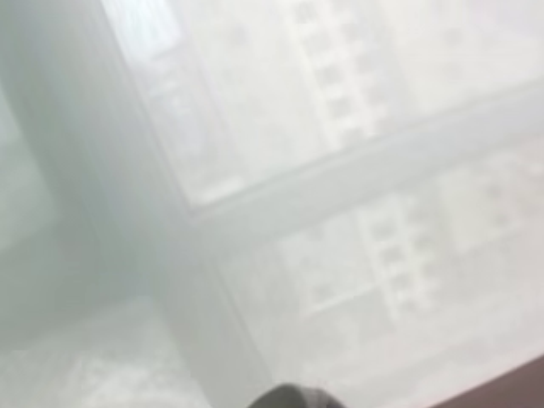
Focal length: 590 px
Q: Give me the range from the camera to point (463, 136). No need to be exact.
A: 69 cm
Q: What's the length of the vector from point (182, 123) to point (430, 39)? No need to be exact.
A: 30 cm
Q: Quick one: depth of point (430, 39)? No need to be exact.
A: 65 cm
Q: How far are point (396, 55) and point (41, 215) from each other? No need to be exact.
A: 45 cm
